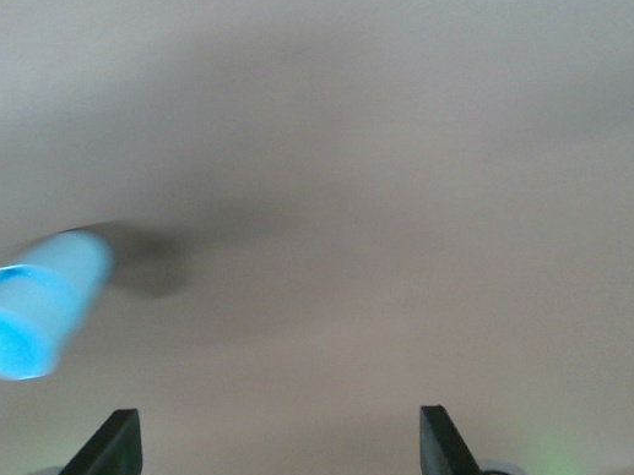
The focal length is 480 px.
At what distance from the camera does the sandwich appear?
sandwich not found
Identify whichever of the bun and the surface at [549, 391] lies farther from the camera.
not in this picture
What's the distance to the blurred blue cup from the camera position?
325 millimeters
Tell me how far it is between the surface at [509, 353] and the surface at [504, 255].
119 millimeters
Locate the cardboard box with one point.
not in the image
